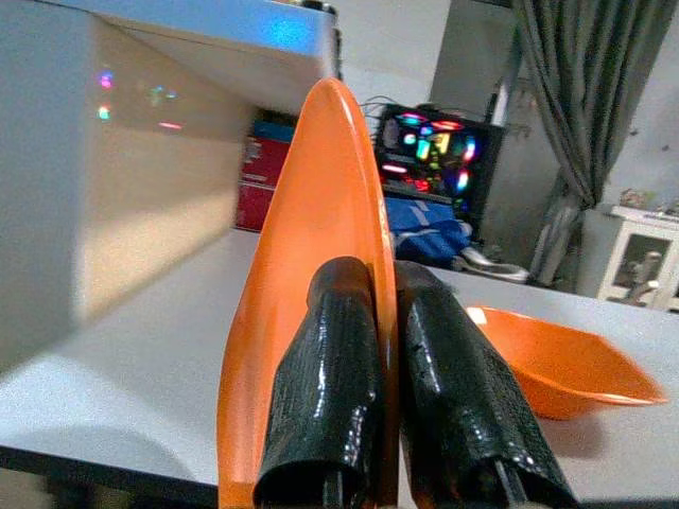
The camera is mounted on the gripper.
(1) The surface at x=129, y=401 is how far from the camera? [centimetres]
Solution: about 32.7 cm
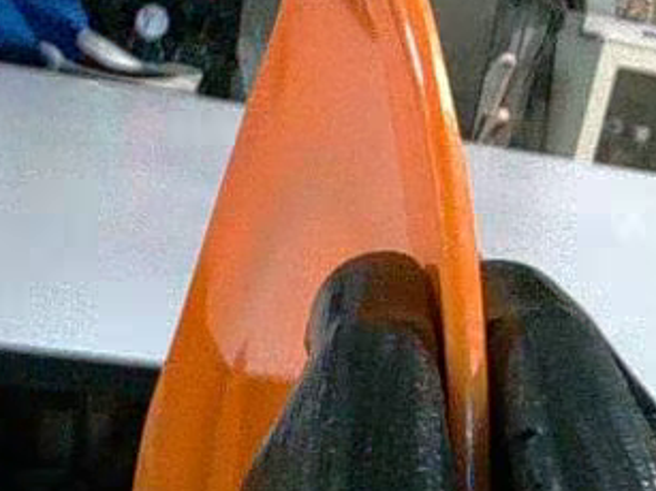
(2) The surface at x=548, y=374 is how far from the camera? [centimetres]
Solution: about 6.7 cm
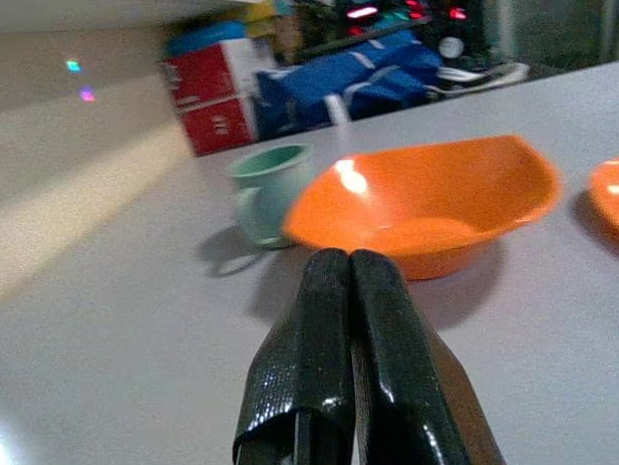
(3) The surface at x=315, y=78 is how far from the camera? [centimetres]
Solution: about 79.8 cm
